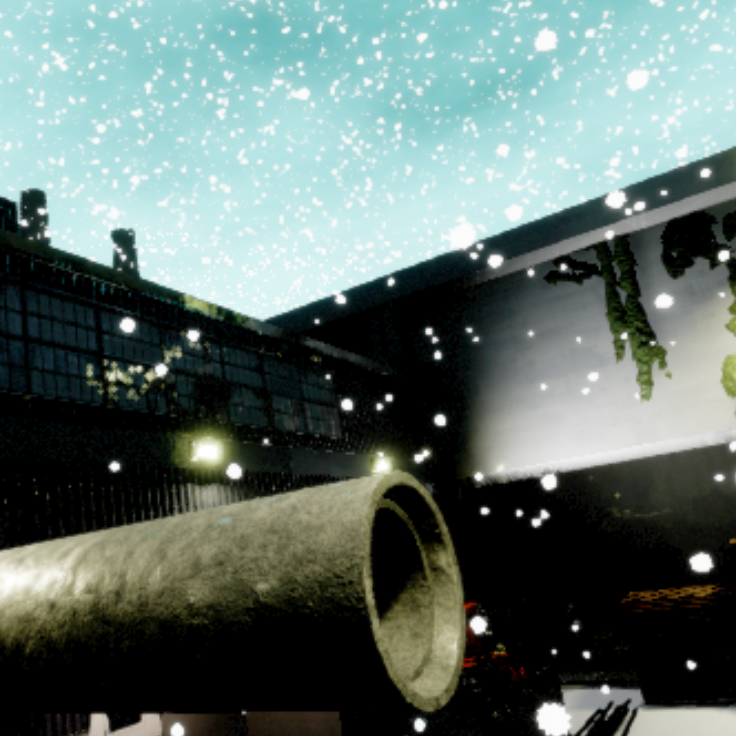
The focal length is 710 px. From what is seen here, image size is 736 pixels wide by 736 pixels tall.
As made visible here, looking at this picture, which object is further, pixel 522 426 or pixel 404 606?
pixel 522 426

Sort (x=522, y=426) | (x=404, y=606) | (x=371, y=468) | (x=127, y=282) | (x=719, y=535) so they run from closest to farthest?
(x=404, y=606)
(x=127, y=282)
(x=371, y=468)
(x=522, y=426)
(x=719, y=535)

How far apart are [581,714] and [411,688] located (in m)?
12.7

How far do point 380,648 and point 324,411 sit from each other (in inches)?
459

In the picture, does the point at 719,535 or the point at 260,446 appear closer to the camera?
the point at 260,446

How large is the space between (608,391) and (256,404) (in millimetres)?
9368

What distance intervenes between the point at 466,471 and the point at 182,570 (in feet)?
52.9

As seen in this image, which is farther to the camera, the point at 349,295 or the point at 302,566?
the point at 349,295

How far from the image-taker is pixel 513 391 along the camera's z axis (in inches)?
739

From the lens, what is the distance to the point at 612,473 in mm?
21244

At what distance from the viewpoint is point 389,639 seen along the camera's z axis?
3.56 m

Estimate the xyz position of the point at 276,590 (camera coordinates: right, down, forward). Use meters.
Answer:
(-0.41, 0.97, 2.98)

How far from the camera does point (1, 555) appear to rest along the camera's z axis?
429cm

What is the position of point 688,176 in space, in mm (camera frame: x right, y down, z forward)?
(6793, -4078, 16836)

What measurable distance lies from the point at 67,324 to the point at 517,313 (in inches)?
503

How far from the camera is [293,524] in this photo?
3.14 meters

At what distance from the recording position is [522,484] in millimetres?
22293

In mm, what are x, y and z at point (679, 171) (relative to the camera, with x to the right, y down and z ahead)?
(6649, -4205, 16934)

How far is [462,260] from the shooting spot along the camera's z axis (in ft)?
61.9

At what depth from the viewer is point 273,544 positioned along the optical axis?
3.10 meters

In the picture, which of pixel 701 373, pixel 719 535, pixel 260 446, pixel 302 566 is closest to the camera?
pixel 302 566

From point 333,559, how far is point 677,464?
1966 centimetres

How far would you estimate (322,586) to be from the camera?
289cm
